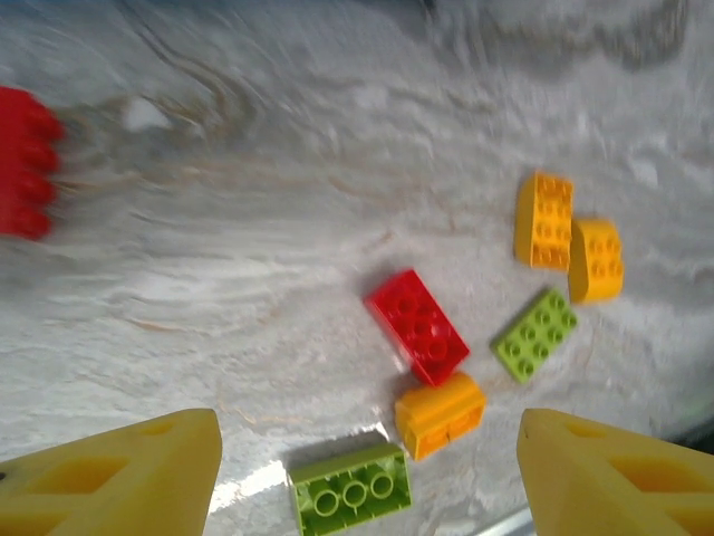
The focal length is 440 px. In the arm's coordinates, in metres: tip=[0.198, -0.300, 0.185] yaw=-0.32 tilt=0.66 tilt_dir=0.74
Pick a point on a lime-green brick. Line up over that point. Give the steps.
Lime-green brick: at (348, 491)
Going straight down, the gripper lands at: (265, 365)
Offset right in the image ≈ 0.045 m
Offset up in the image ≈ -0.070 m
Image right, in the arm's axes = (cos(yaw), sin(yaw)) = (cos(-0.32), sin(-0.32)) = (0.949, -0.315)
Image up, in the arm's axes = (-sin(yaw), cos(yaw)) = (0.315, 0.949)
Move = offset right × image right + offset up × image up = 0.045 × (0.949, -0.315) + (-0.070) × (0.315, 0.949) = (0.021, -0.081) m
New position = tip + move = (0.198, -0.300) + (0.021, -0.081) = (0.219, -0.381) m
Distance to move = √(0.021² + (-0.081)²) = 0.084 m
Lined up before moving (within 0.02 m)? 0.084 ≥ 0.02, so no
